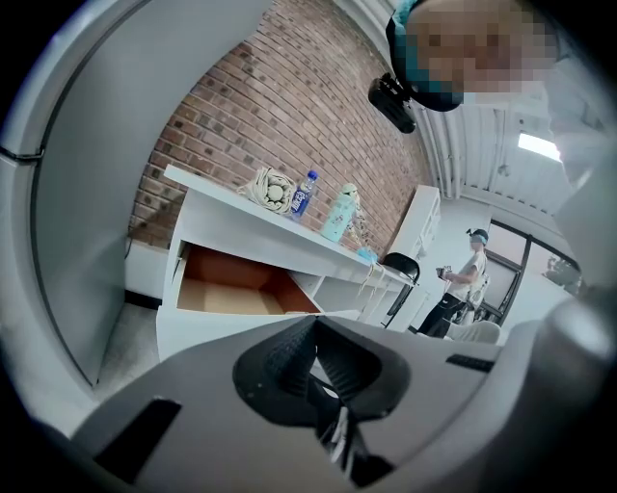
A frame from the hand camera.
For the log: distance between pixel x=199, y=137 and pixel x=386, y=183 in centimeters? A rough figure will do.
145 cm.

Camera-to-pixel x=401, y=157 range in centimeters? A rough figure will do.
123 cm.

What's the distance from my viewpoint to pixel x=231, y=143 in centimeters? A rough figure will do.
54 cm.

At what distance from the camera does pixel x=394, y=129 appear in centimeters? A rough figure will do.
104 cm.

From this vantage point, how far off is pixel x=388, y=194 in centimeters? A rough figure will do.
132 cm.

